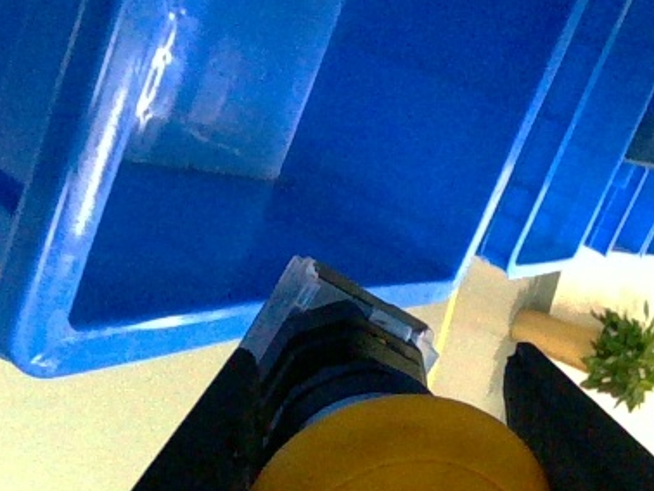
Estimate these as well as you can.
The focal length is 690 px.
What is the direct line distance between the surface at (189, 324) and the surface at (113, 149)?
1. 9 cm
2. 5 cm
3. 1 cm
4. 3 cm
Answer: 1.
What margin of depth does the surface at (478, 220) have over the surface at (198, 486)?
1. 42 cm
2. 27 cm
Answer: 1.
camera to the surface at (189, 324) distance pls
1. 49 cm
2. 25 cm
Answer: 2.
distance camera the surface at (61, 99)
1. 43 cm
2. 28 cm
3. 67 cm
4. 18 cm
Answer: 4.
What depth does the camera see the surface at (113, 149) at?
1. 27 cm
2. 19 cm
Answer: 2.
